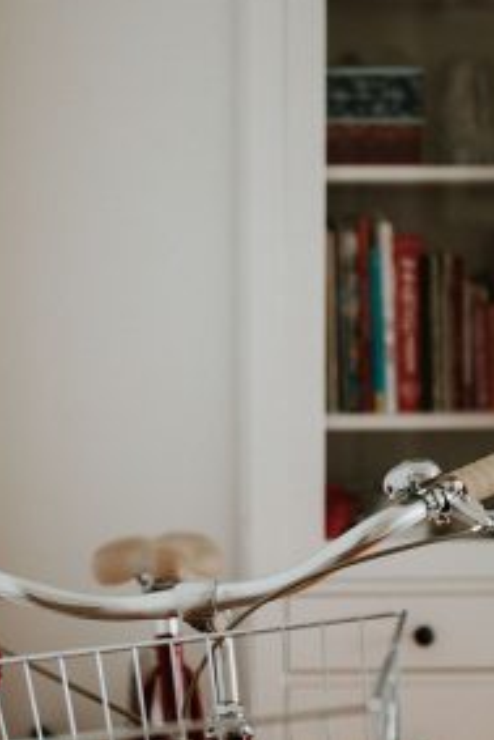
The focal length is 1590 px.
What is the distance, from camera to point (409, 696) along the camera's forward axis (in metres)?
2.27

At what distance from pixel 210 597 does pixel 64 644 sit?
136cm

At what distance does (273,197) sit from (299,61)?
7.7 inches

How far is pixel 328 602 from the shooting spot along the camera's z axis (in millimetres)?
2249

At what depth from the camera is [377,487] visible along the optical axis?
2362 mm

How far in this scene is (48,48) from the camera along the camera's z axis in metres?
2.62

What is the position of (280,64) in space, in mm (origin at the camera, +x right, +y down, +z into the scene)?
(48, -432, 2300)

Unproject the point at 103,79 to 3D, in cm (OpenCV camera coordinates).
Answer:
(-23, -47, 263)

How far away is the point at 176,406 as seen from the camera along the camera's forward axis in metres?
2.63

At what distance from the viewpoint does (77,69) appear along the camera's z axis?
103 inches

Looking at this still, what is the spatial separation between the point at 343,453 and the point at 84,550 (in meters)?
0.52

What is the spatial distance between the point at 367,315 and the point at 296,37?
1.33 feet

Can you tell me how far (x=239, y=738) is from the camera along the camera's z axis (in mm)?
1593

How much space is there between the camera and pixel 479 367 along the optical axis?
237 centimetres

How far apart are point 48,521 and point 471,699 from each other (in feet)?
2.50

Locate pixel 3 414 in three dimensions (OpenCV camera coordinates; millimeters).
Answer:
(-400, 73, 2614)

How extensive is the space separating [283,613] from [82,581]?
0.50m

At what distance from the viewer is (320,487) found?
7.51 feet
